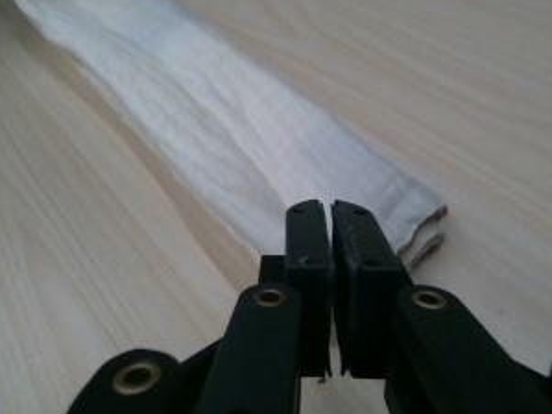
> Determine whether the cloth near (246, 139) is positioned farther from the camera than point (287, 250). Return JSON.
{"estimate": true}
